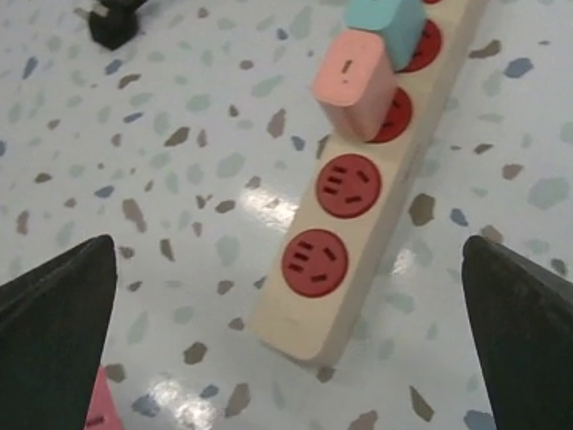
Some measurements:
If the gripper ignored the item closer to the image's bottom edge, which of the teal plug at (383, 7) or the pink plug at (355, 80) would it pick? the teal plug
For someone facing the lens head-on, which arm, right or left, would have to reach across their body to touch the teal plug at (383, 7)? right
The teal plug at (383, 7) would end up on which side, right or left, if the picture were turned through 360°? right
